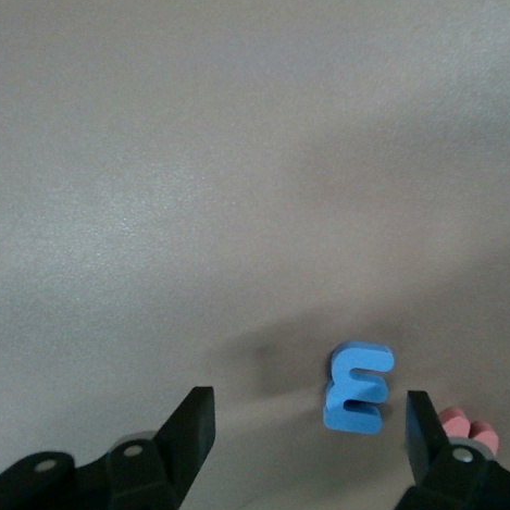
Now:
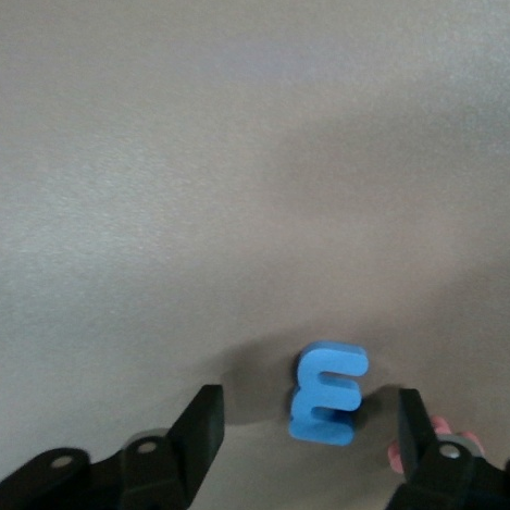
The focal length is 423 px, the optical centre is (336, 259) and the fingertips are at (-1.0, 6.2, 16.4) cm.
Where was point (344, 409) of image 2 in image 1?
[373, 401]
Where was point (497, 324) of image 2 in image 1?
[507, 323]
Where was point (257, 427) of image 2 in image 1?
[294, 419]
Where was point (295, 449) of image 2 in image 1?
[329, 438]
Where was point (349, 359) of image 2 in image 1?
[377, 357]
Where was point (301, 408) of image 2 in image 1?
[334, 401]
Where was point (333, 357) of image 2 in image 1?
[362, 355]
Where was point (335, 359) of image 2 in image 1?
[364, 357]
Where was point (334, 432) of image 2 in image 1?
[364, 422]
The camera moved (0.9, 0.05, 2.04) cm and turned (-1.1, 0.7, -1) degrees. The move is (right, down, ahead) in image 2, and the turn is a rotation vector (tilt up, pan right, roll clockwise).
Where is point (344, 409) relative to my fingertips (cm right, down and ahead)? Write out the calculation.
In image 1: (373, 401)
Lens distortion: small
With the camera's turn undone = (373, 401) rotated by (1.1, -0.7, 1) degrees = (365, 392)
Disparity in x = 365 - 344 = 21 px
Pixels from centre = 365 - 336 = 29 px
Depth = (focal length * move right - pixels from centre * move ahead) / disparity = (423 * 0.9 - 29 * 2.04) / 21 = (380.7 - 59.16) / 21 = 321.54 / 21 = 15.3 cm
Right of the camera = (x - centre x) * depth / focal length = (344 - 336) * 15.3 / 423 = 0.3 cm
Down from the camera = (y - centre y) * depth / focal length = (409 - 259) * 15.3 / 423 = 5.4 cm
Offset = (right, down, depth) - fingertips = (0.3, 5.4, 15.3) - (-1.0, 6.2, 16.4) = (1.3, -0.8, -1.1) cm
Between the fingers? yes
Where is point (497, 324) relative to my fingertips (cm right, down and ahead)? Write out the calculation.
In image 1: (507, 323)
Lens distortion: small
With the camera's turn undone = (507, 323) rotated by (1.1, -0.7, 1) degrees = (499, 317)
Disparity in y = 317 - 324 = -7 px, too small to triangulate
Depth by eye ~ 15.3 cm
Right of the camera = (x - centre x) * depth / focal length = (497 - 336) * 15.3 / 423 = 5.8 cm
Down from the camera = (y - centre y) * depth / focal length = (324 - 259) * 15.3 / 423 = 2.4 cm
Offset = (right, down, depth) - fingertips = (5.8, 2.4, 15.3) - (-1.0, 6.2, 16.4) = (6.8, -3.8, -1.1) cm
Between the fingers? no
